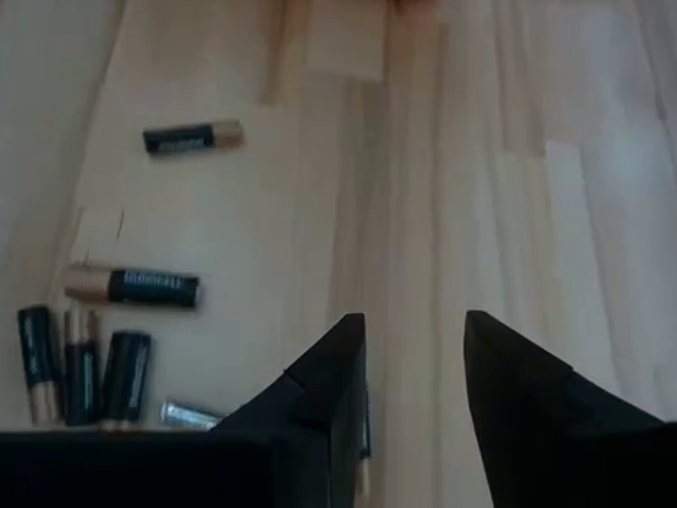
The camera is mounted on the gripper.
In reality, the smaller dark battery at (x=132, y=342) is 1.3 cm wide.
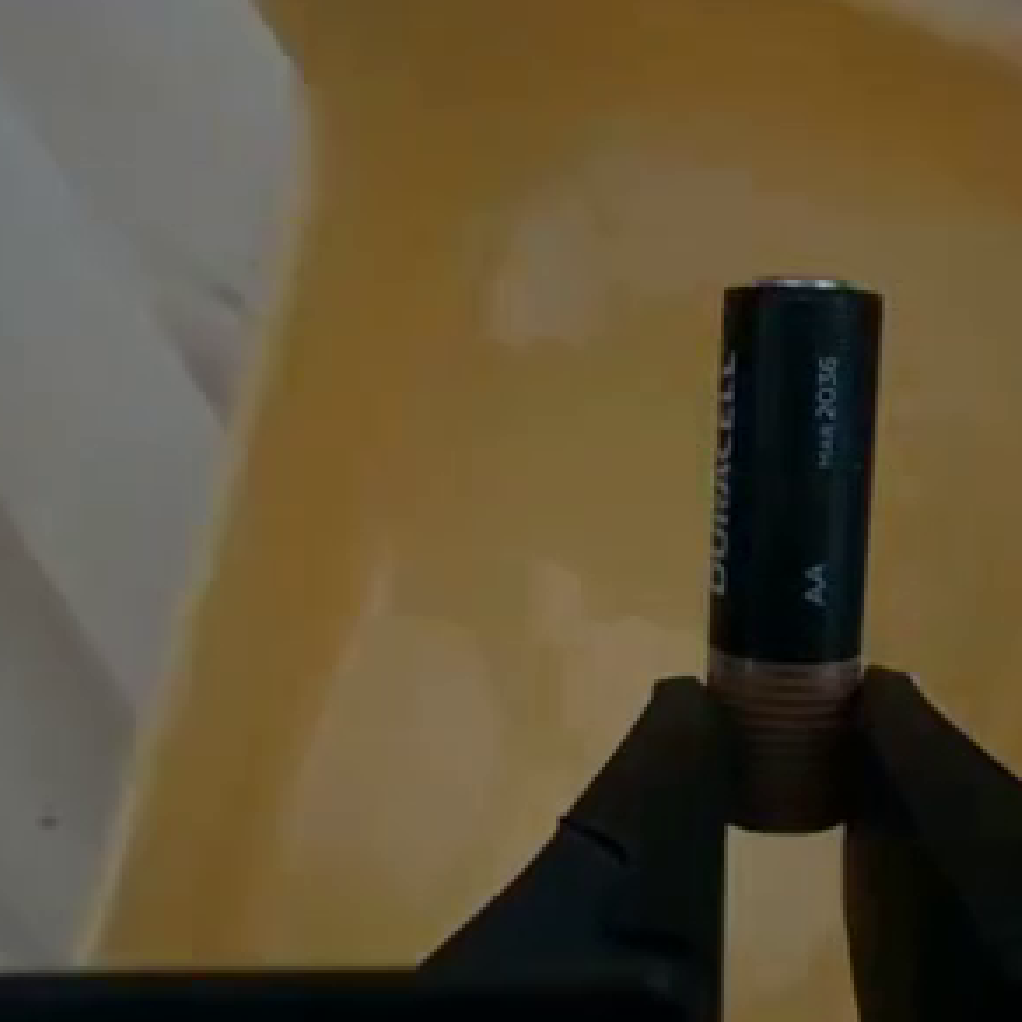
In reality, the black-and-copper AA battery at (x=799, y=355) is 1.3 cm wide.
